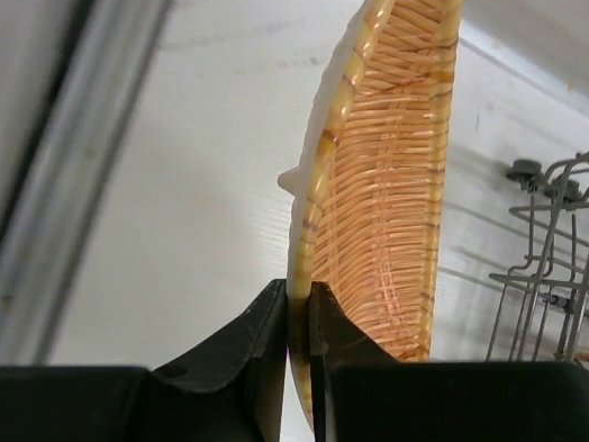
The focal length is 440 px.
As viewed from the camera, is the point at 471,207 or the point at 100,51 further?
the point at 471,207

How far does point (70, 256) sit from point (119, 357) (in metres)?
0.08

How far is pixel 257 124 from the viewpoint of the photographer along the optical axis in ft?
1.19

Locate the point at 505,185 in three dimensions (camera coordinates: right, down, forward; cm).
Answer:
(21.5, -3.7, 43.6)

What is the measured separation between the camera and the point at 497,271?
1.410 ft

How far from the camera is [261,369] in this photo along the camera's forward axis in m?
0.07

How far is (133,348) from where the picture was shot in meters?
0.33

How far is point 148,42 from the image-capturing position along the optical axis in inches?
13.62

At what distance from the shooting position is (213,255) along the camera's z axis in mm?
348

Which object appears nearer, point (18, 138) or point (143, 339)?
point (143, 339)

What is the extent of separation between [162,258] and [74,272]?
6.1cm

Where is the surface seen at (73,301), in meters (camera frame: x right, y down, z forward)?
(-0.156, 0.058, 0.317)

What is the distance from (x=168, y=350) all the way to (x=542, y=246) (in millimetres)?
383

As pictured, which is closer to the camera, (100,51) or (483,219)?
(100,51)

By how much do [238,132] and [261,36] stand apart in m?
0.08

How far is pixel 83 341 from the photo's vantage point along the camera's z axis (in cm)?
31.8

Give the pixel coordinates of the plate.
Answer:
(395, 169)

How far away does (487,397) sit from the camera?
3.1cm
